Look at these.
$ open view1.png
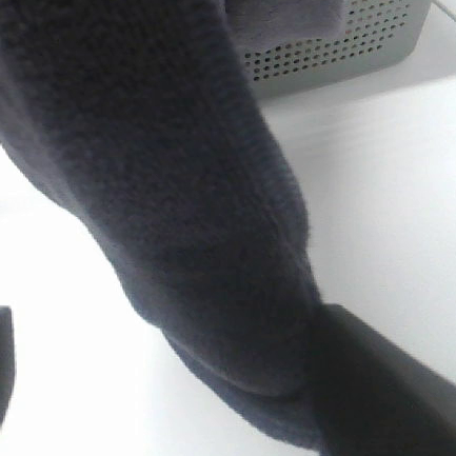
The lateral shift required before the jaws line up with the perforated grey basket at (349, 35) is 7.2 inches right.
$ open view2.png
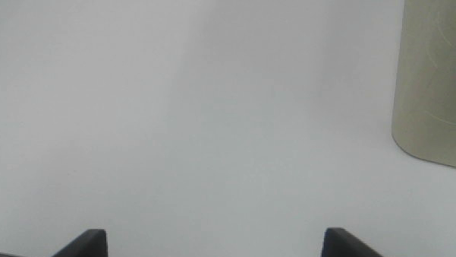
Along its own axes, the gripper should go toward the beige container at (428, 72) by 7.4 inches right and 0.9 inches up.
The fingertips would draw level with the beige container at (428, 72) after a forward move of 8.8 inches.
